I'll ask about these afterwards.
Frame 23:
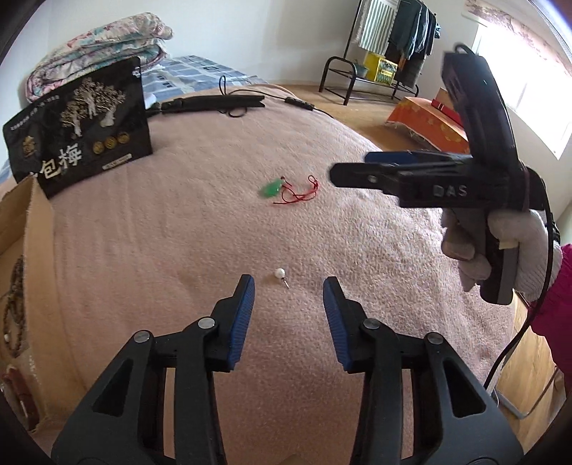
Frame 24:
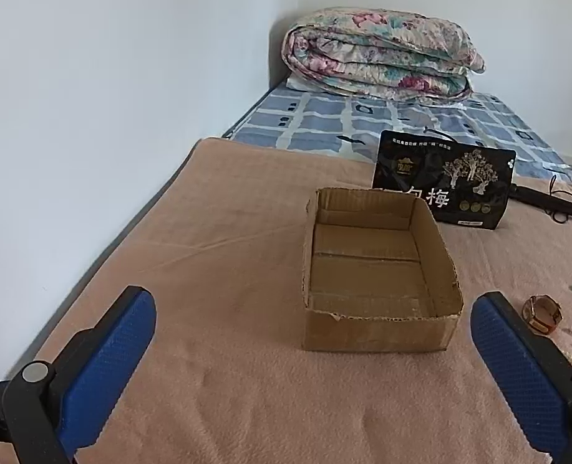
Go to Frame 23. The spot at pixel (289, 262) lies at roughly 7.6 inches from the camera.
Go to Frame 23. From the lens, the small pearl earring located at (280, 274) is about 7.1 inches away.
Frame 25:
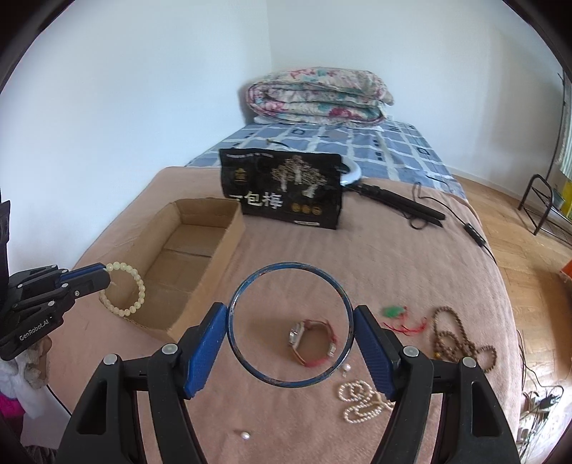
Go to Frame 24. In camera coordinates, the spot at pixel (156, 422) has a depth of 12.6 inches.
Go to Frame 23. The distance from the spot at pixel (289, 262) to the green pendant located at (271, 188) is 3.7 inches.
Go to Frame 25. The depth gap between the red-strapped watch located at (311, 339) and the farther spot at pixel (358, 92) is 21.8 inches.
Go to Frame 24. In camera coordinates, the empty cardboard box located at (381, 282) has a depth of 19.4 inches.
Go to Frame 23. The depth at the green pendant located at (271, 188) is 9.8 inches.
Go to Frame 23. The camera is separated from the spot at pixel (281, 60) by 58.7 inches.
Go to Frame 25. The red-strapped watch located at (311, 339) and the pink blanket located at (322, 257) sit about 5.7 inches from each other.
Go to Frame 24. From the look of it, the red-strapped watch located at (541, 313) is 17.1 inches from the camera.
